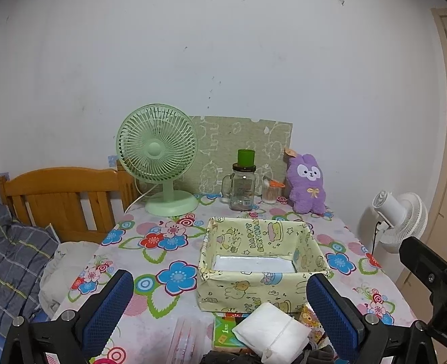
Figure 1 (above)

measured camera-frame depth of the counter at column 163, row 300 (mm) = 304
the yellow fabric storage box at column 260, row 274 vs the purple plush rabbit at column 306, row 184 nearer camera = yellow fabric storage box
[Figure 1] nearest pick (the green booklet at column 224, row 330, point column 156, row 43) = green booklet at column 224, row 330
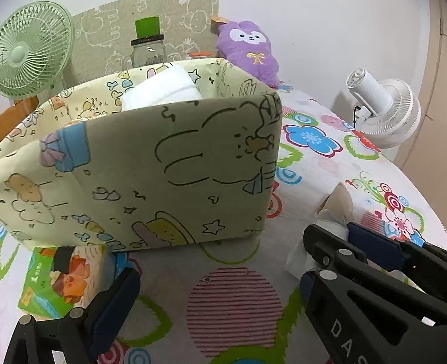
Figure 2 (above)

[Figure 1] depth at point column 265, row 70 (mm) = 644
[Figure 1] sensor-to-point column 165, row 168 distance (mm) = 517
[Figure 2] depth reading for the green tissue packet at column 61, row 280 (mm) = 87
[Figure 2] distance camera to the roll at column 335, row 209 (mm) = 137
